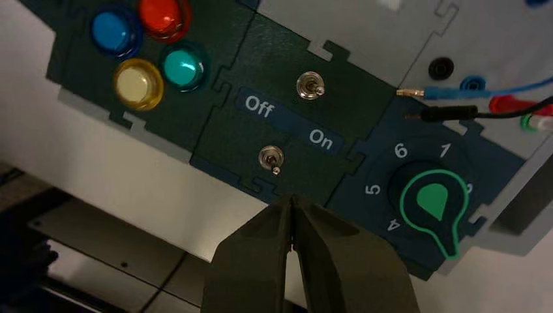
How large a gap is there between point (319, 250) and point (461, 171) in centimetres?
15.0

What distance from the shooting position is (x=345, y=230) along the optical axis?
3.60 inches

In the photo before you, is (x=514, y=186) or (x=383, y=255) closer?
(x=383, y=255)

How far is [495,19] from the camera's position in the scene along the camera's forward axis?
0.16m

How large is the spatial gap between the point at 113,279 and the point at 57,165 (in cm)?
21.3

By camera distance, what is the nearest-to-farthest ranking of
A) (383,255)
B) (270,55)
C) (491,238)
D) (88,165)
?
(383,255)
(270,55)
(491,238)
(88,165)

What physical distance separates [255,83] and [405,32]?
0.10m

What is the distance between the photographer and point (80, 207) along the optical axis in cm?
47.9

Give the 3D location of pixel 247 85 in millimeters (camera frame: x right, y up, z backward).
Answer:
(-18, 45, -179)

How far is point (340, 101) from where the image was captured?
0.18m

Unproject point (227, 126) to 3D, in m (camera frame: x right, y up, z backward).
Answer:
(-0.032, 0.019, -0.187)

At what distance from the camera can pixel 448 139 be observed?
0.18 metres

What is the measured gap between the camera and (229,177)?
7.78 inches

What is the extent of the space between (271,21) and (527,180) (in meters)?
0.20

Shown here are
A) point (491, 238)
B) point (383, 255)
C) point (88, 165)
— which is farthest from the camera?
point (88, 165)

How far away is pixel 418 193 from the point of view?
6.65 inches

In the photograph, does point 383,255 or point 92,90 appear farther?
point 92,90

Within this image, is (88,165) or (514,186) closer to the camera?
(514,186)

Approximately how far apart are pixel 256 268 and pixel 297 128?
124mm

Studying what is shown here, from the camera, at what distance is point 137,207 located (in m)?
0.30

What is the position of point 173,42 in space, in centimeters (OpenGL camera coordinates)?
(-6.3, 7.0, -17.3)

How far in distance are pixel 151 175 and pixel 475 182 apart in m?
0.29

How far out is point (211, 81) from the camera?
7.07 inches
